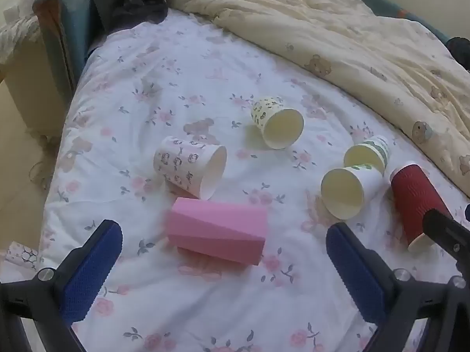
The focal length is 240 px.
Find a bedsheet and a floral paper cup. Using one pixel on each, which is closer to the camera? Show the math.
Bedsheet: pixel (173, 322), depth ~ 18.8 cm
Floral paper cup: pixel (281, 124), depth ~ 35.1 cm
Depths: 18.8 < 35.1
Closer: bedsheet
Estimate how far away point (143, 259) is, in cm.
23.2
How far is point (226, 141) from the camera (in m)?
0.369
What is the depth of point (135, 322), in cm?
17.8
